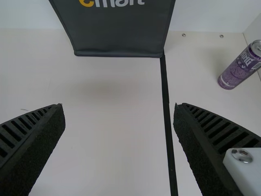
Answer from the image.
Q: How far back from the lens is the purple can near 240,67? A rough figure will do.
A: Approx. 16 in.
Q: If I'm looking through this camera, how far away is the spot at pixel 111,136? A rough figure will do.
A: Approx. 17 in.
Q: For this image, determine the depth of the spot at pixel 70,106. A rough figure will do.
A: Approx. 18 in.
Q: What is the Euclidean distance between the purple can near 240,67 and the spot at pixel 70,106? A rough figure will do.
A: Approx. 19 in.
